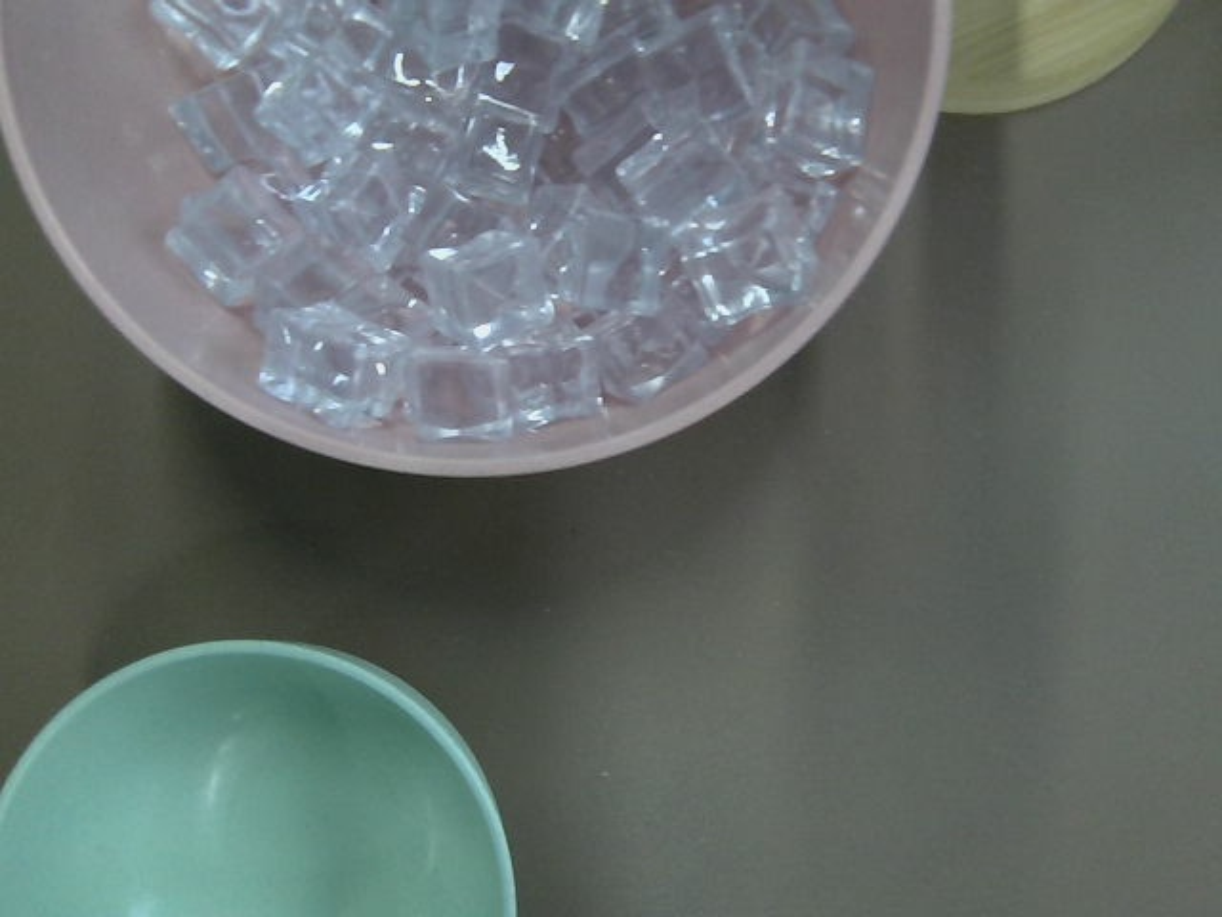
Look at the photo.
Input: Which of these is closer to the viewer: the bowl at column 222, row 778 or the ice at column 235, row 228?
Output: the ice
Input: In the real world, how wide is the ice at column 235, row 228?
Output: around 2.7 cm
